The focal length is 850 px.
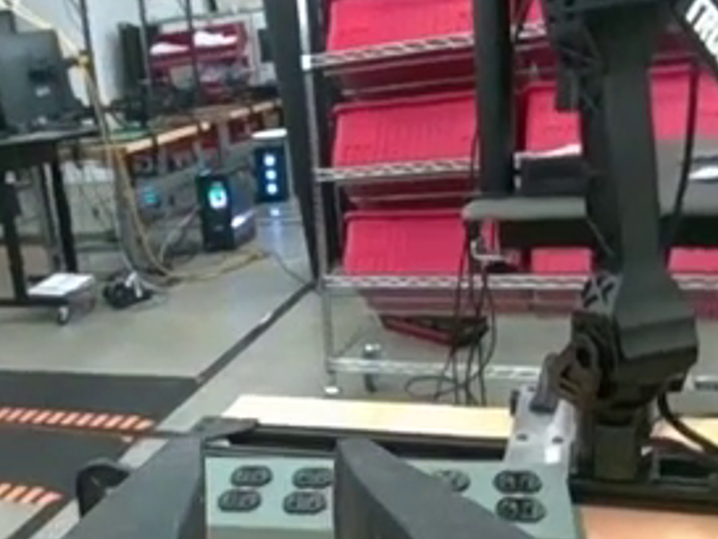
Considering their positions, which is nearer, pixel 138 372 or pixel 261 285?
pixel 138 372

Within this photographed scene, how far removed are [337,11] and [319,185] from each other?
57.3 centimetres

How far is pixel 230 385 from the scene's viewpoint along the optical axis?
3423mm

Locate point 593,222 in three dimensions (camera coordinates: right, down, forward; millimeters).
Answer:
(167, -33, 667)

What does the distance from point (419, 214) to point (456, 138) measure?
1.018 feet

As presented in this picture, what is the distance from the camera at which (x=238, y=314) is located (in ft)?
14.72

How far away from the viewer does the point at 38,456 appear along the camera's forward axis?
2869mm

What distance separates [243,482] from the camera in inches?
27.37

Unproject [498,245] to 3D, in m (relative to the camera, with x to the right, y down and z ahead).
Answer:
(0.193, -0.032, 1.286)

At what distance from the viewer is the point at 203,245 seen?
19.510ft

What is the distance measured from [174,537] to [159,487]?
0.01 m

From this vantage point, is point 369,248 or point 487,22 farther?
point 369,248

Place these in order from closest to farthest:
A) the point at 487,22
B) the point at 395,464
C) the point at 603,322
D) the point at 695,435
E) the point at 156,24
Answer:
1. the point at 395,464
2. the point at 603,322
3. the point at 695,435
4. the point at 487,22
5. the point at 156,24

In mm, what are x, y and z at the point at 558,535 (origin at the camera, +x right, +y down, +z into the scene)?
(134, 183, 604)

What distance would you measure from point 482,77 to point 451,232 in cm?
160.6

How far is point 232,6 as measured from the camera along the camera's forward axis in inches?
249.80

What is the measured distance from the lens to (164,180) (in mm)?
5647

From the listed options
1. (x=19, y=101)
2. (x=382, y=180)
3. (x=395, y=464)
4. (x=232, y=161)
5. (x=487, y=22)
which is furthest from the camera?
(x=232, y=161)

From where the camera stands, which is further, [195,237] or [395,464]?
[195,237]

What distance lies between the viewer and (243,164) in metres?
6.28

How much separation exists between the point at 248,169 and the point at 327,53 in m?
3.48

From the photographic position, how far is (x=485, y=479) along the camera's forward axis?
0.68 m

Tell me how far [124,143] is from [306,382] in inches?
96.48
